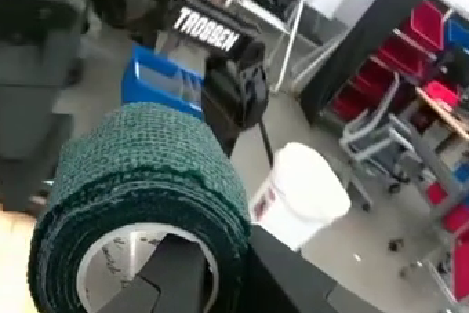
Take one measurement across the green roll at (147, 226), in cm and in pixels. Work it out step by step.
True span ≈ 4.2 cm
Opposite edges: (48, 200), (244, 253)
Span in pixels = √((244 - 48)² + (253 - 200)²) = 203 px
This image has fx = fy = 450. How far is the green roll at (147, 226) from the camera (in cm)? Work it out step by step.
Distance from the camera = focal length · true span / span in pixels = 450 · 4.2 / 203 = 9.3 cm
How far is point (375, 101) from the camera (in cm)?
429.5
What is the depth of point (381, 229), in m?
3.46
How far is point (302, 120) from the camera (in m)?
4.45
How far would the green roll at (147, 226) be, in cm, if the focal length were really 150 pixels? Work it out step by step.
Distance from the camera = focal length · true span / span in pixels = 150 · 4.2 / 203 = 3.1 cm
